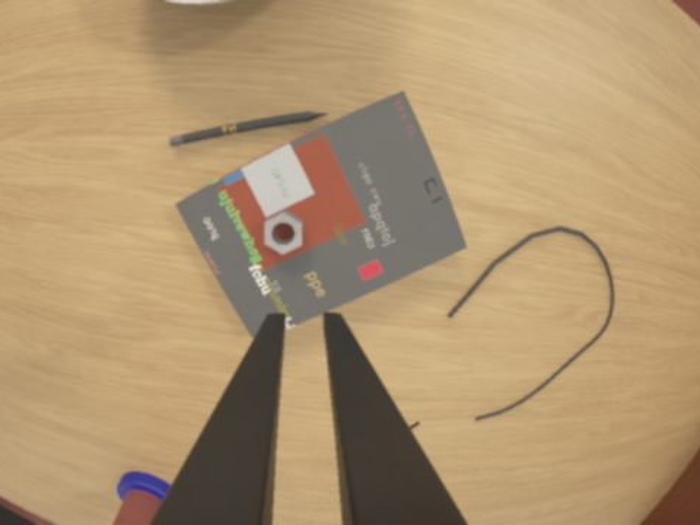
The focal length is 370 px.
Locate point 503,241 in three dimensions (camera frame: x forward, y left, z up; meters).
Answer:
(0.302, -0.135, 0.018)

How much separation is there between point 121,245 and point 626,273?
1.658 feet

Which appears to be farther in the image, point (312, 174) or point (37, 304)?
point (37, 304)

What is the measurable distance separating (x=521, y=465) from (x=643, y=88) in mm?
469

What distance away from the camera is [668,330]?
14.41 inches

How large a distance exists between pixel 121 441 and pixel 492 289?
436 millimetres

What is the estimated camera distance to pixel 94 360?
30.2 centimetres

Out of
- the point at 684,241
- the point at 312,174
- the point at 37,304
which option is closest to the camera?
the point at 312,174

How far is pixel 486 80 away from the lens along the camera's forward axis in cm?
26.0

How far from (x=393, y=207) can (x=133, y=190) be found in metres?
0.207

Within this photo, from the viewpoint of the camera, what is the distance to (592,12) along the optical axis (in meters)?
0.243

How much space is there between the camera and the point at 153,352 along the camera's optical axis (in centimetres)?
30.4

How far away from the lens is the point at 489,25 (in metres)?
0.245

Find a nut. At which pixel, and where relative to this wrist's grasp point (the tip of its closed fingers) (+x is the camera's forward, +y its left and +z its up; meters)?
(276, 239), offset (0.112, 0.034, 0.038)

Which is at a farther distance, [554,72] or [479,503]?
[479,503]

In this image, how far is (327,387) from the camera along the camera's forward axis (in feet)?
1.082

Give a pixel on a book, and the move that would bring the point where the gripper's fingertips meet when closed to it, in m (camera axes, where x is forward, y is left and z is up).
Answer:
[344, 209], offset (0.117, -0.014, 0.060)

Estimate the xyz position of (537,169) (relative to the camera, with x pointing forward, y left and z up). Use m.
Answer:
(0.285, -0.164, 0.079)

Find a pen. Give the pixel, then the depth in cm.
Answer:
[245, 127], 24.8 cm

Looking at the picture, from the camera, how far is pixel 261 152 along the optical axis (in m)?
0.262
